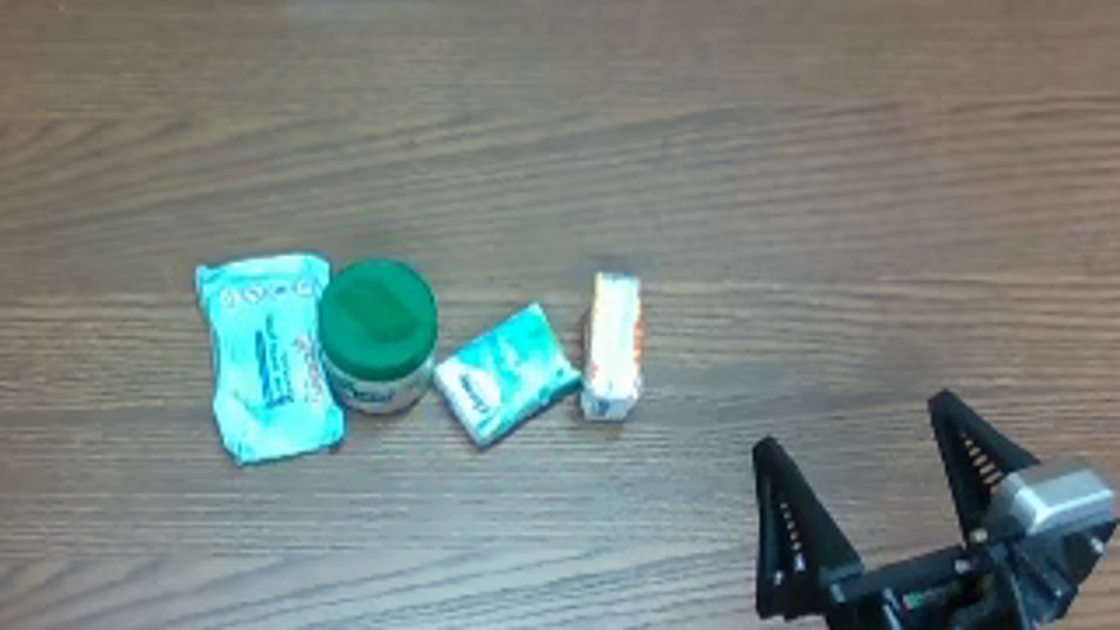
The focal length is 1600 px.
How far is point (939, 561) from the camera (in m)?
0.68
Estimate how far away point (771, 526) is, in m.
0.73
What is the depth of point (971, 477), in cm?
75.7
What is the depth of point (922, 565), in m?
0.68
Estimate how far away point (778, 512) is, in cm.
72.9
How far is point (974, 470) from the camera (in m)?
0.76
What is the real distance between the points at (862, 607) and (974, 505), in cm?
11.4
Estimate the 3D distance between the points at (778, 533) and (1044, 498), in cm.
11.6
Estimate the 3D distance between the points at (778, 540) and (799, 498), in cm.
3.4
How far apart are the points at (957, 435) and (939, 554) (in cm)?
9.2
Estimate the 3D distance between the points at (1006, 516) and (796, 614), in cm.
12.1
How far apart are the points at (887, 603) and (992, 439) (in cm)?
11.2
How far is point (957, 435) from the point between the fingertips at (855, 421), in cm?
5.3
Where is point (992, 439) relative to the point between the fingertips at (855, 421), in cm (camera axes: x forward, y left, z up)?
-1.5, -5.8, -0.7
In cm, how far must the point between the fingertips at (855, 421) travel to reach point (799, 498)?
6.7
